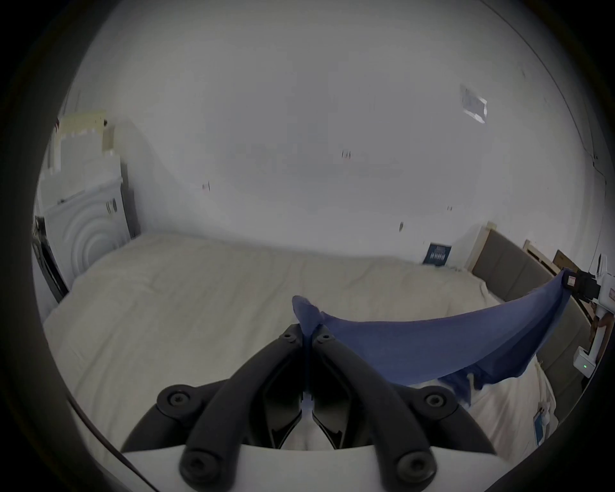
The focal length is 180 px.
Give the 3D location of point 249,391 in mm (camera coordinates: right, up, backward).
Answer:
(-21, -51, -48)

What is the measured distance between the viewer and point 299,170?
73.7cm

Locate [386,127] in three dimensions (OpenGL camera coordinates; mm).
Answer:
(338, 511, -623)

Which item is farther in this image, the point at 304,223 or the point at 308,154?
the point at 304,223

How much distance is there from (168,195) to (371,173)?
1.066 m

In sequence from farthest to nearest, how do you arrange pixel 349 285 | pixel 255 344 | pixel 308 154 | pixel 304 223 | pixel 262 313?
pixel 304 223 > pixel 308 154 > pixel 349 285 > pixel 262 313 > pixel 255 344

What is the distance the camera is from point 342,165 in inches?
28.22

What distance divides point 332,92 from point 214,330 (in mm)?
938

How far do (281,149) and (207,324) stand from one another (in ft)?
2.301

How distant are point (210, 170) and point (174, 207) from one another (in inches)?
13.03

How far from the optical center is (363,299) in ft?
1.913

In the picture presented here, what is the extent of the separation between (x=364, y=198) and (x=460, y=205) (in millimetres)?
579

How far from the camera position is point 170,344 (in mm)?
322

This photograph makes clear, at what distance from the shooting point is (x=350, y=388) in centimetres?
5.3

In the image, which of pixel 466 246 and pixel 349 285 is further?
pixel 466 246

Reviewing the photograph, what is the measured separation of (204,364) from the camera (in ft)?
1.005

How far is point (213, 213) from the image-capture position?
837 mm

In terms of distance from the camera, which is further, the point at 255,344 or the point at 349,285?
the point at 349,285

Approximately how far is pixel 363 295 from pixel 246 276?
41.8 centimetres

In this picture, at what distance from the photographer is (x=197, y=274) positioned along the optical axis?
57.7 cm

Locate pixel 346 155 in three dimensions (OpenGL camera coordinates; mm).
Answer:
(164, 385, -697)

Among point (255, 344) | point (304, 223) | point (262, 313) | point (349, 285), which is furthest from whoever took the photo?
point (304, 223)

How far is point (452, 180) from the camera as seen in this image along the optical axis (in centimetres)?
69.2
